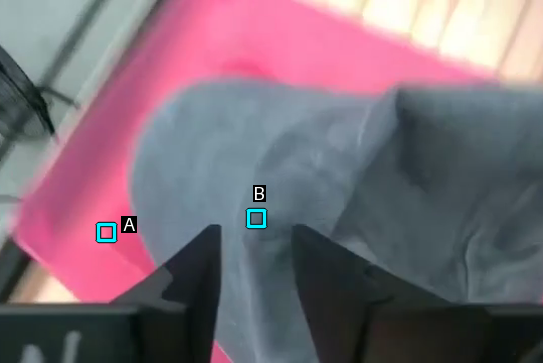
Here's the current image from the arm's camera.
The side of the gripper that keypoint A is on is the left.
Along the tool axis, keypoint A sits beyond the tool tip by 10cm.
